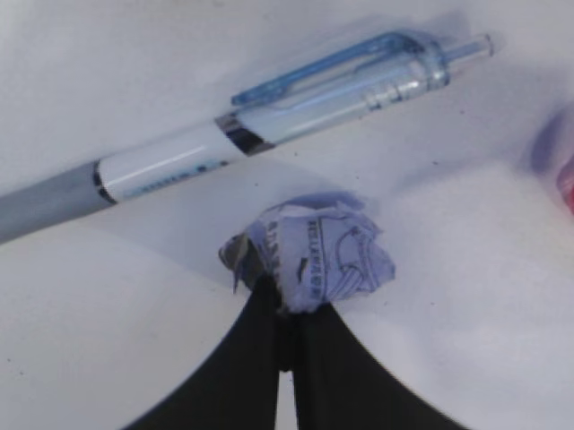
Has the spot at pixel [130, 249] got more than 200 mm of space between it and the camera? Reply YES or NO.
NO
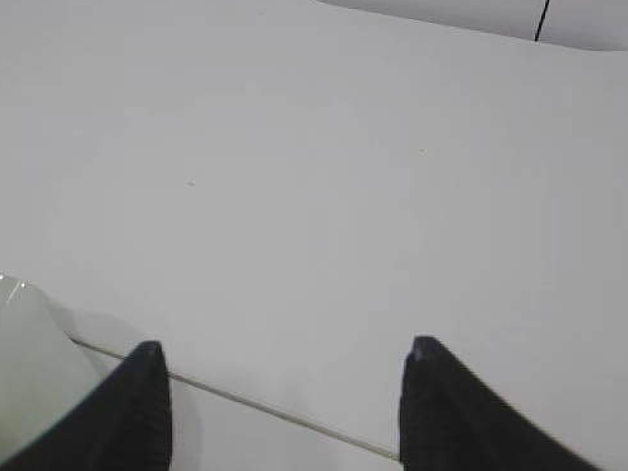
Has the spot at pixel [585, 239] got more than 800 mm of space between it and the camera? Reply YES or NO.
NO
